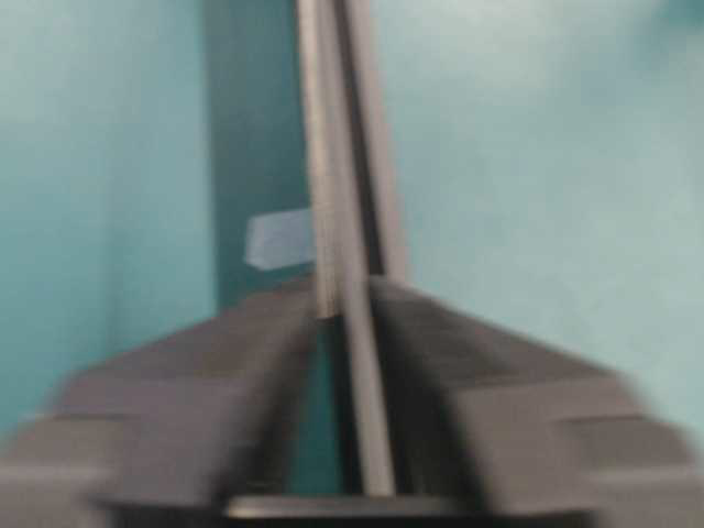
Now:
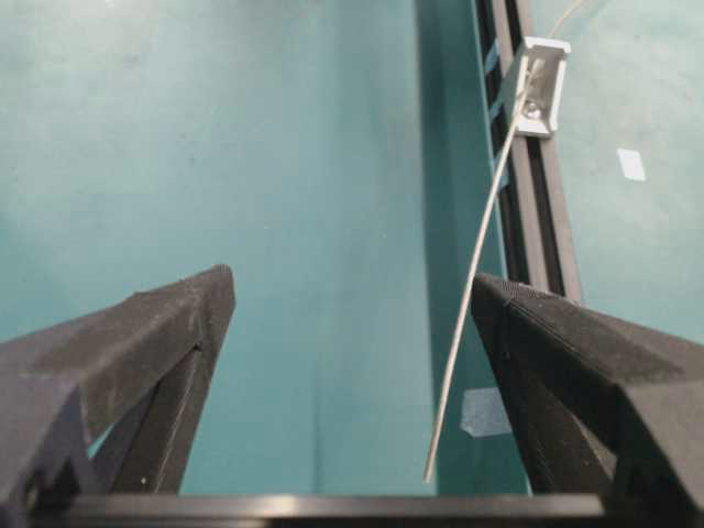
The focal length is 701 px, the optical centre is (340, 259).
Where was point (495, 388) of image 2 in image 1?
[287, 213]
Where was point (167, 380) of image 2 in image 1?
on the gripper
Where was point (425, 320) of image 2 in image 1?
[200, 139]
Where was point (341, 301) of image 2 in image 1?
[90, 121]
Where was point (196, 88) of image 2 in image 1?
out of view
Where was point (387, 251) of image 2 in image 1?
[151, 57]
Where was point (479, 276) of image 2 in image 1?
moved
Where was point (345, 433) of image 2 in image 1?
[97, 279]
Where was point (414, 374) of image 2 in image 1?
[186, 203]
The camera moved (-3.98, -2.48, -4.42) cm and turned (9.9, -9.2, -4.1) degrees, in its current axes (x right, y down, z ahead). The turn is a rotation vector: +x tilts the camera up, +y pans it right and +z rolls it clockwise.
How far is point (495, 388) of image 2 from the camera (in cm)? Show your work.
Same point in image 1: (287, 213)
Lens distortion: small
Without the rotation = (287, 213) rotated by (-9.9, 9.2, 4.1) degrees = (399, 335)
Parallax in x = 399 − 495 = -96 px
Pixels from centre = 399 − 340 = 59 px
Depth = (focal length × move right − pixels from centre × move ahead) ÷ parallax = (701 × (-3.98) − 59 × (-4.42)) ÷ (-96) = (-2789.98 − (-260.78)) ÷ (-96) = -2529.2 ÷ (-96) = 26.3 cm
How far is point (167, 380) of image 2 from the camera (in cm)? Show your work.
Same point in image 1: it moves with the camera, so can't triangulate
Estimated depth ≈ 13.5 cm
